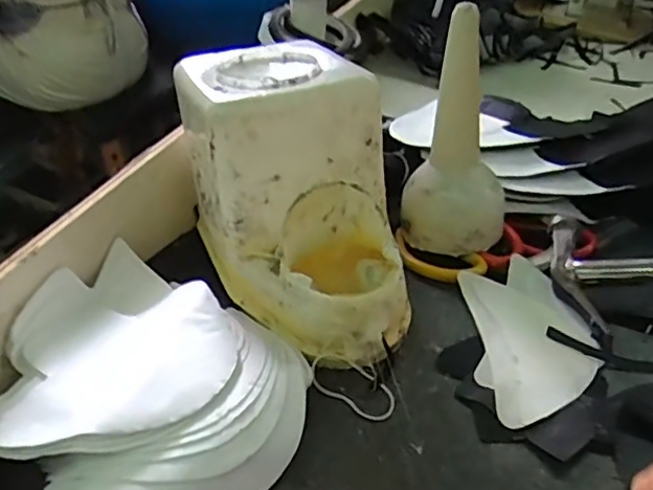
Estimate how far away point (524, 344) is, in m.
0.464
